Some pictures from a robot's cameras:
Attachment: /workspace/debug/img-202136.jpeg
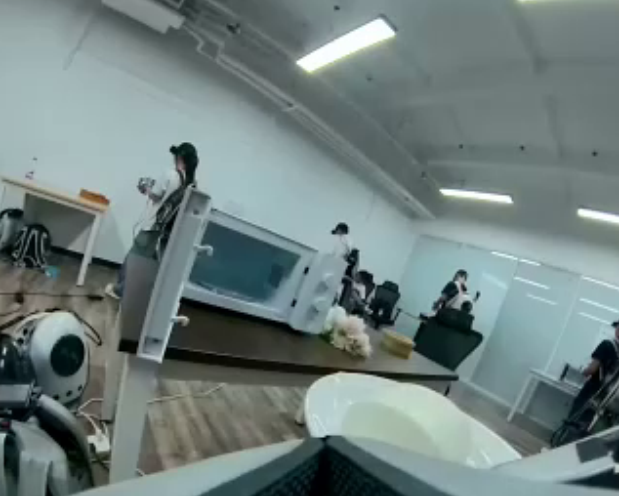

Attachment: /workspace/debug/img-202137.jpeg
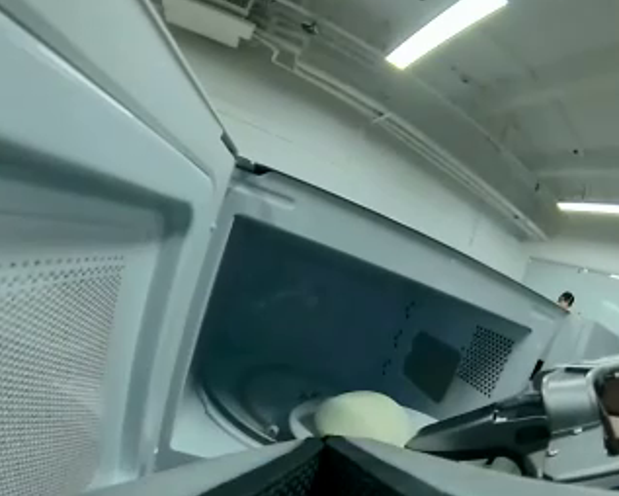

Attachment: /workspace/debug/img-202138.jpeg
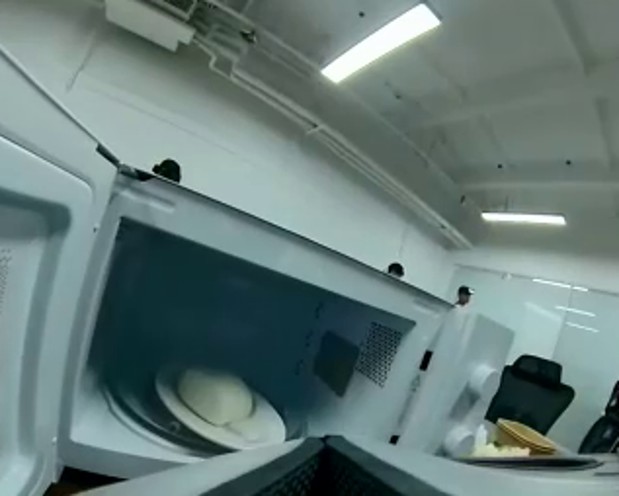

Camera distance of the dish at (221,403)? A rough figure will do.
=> 0.3 meters.
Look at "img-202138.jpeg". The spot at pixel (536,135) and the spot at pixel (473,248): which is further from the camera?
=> The spot at pixel (473,248).
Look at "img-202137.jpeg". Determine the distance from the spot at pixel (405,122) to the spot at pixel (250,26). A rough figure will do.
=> 2.0 meters.
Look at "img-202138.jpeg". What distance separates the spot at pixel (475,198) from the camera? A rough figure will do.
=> 4.6 meters.
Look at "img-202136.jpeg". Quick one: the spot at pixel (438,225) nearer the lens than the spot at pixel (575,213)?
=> Nope.
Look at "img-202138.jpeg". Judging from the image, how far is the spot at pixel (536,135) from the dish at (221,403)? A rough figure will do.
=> 4.4 meters.
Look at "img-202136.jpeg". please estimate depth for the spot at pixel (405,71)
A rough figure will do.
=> 3.5 meters.
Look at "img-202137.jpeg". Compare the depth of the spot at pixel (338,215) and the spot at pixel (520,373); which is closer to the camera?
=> The spot at pixel (338,215).
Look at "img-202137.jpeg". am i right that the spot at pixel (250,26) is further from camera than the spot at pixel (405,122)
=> Nope.
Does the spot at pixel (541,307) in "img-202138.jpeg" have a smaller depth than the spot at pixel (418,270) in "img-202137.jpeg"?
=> Nope.
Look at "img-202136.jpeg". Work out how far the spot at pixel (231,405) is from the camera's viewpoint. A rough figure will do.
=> 1.6 meters.
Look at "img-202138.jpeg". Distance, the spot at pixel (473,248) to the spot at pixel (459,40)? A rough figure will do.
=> 3.5 meters.
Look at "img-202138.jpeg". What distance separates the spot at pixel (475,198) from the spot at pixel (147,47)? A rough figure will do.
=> 5.1 meters.
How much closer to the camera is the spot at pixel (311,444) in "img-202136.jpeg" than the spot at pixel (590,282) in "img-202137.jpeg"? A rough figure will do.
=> 3.1 meters.
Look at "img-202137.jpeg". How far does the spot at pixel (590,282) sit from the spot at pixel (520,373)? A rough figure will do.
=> 4.9 meters.
